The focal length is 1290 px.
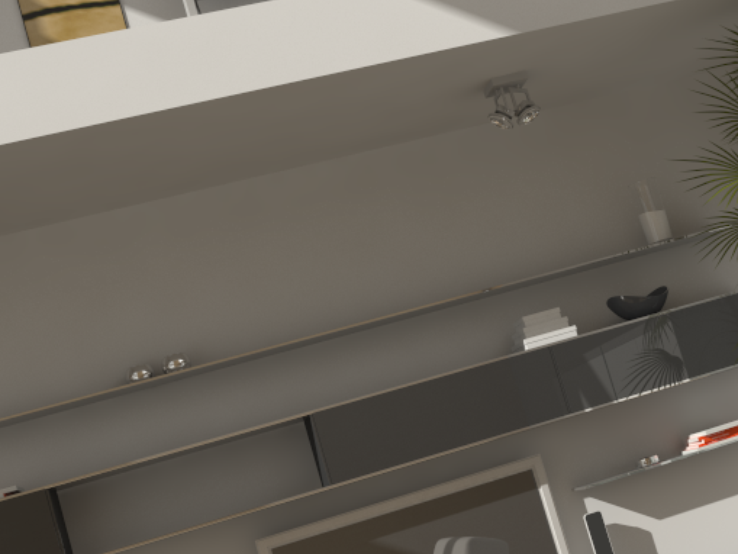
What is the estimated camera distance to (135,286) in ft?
17.6

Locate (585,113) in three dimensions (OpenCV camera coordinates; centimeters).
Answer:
(98, -74, 577)

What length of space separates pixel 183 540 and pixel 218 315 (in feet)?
3.02

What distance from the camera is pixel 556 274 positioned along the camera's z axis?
5.46 meters

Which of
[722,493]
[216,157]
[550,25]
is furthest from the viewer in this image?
[722,493]

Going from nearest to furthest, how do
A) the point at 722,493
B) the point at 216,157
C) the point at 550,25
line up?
the point at 550,25, the point at 216,157, the point at 722,493

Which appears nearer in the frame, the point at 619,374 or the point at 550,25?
the point at 550,25

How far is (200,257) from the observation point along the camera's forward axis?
5.42m

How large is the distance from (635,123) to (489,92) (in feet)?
3.27

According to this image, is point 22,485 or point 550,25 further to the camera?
point 22,485

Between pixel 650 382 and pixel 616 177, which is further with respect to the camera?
pixel 616 177

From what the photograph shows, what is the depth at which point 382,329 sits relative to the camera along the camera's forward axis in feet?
17.9

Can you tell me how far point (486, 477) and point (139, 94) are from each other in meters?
2.10

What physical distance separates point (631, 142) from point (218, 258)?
1.92 metres

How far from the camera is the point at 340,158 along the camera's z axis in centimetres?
558

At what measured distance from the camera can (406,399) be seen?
5104mm

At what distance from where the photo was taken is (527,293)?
557 cm

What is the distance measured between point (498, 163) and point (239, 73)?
5.23ft

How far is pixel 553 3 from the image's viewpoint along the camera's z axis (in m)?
4.65

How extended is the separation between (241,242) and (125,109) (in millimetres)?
1190

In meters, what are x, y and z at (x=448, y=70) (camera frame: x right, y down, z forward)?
(0.30, -0.77, 4.81)

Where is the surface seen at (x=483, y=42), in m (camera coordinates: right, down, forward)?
(0.41, -0.84, 4.61)

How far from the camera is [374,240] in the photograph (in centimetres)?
553
